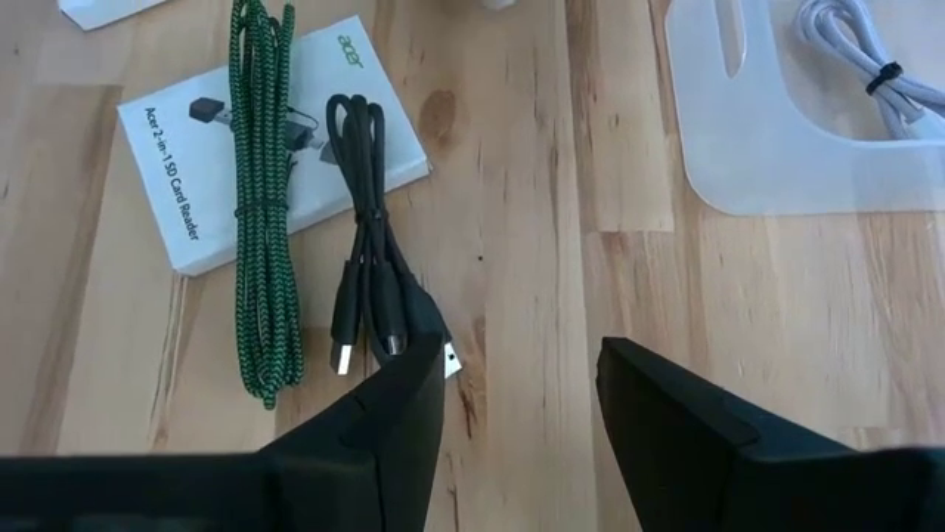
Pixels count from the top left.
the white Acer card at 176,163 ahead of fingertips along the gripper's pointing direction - 11.2 cm.
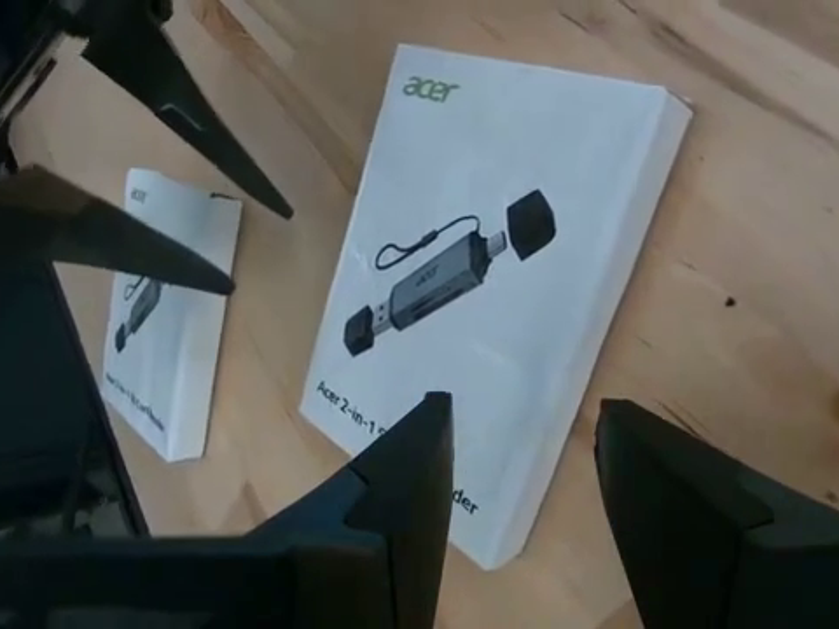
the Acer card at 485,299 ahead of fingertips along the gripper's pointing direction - 3.1 cm.
